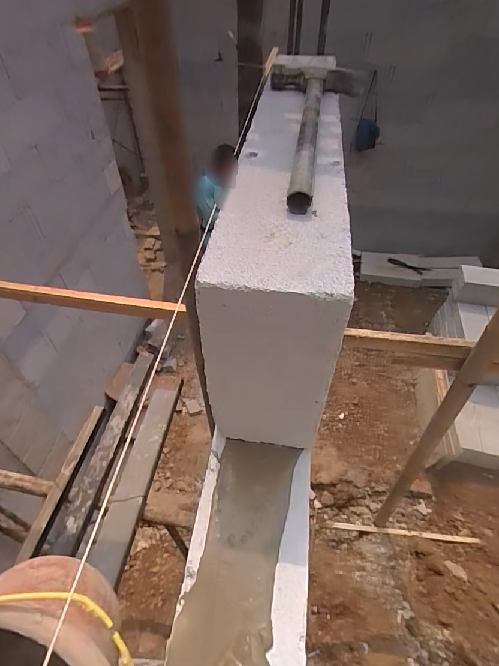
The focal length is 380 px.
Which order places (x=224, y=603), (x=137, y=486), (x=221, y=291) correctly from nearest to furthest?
(x=221, y=291) < (x=224, y=603) < (x=137, y=486)

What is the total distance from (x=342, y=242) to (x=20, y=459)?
2.63 meters

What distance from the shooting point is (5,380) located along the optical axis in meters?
2.15

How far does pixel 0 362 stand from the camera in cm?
210.8

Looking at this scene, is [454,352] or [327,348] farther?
[454,352]

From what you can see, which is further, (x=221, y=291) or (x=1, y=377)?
(x=1, y=377)

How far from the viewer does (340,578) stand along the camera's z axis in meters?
2.46

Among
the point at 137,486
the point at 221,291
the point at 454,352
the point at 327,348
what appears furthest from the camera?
the point at 454,352

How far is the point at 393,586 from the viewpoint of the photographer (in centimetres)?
234.8

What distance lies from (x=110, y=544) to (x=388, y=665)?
1.91 m

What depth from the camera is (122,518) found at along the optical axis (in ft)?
3.65

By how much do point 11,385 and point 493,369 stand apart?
8.037 ft

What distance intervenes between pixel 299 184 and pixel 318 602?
110.53 inches

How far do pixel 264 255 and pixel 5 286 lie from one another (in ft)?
5.60

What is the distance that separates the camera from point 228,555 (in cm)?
31.2

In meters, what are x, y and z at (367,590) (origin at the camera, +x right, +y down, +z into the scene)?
(0.732, 1.595, 2.363)

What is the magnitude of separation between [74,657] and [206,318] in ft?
1.06

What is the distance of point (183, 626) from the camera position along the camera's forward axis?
0.28 metres

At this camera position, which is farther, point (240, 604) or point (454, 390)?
point (454, 390)

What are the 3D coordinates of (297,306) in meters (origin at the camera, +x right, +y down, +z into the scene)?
(0.030, -0.017, 0.239)

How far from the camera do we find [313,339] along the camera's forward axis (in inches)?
10.18

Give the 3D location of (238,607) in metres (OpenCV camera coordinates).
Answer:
(-0.008, 0.208, 0.288)

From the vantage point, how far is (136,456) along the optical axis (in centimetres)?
124.2
